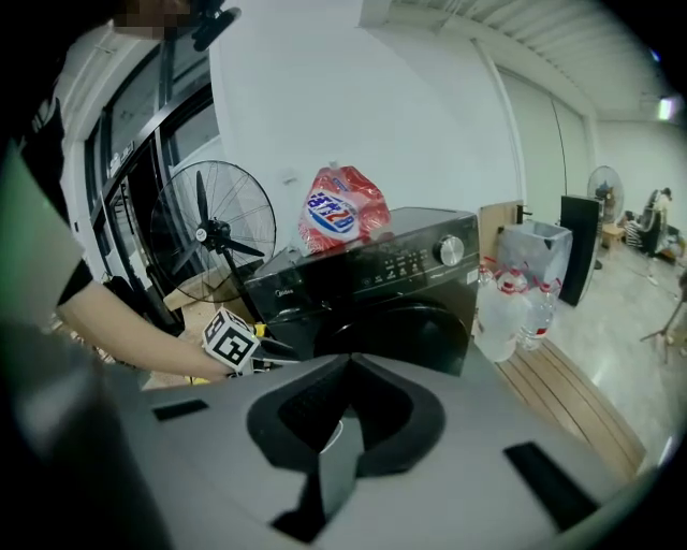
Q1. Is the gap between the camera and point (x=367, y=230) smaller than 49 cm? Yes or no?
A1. yes

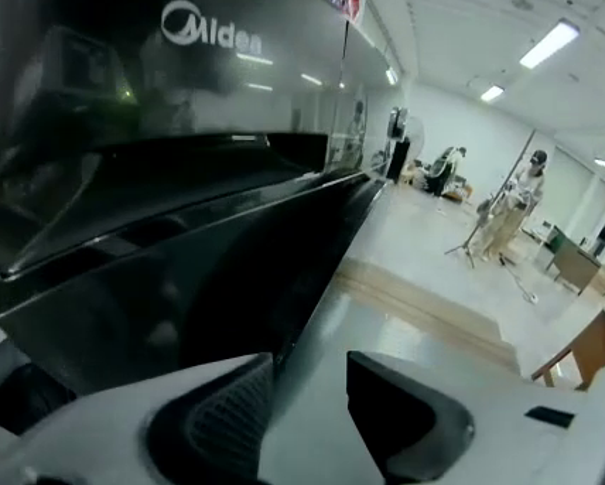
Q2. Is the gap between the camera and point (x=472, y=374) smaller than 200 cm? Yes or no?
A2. yes

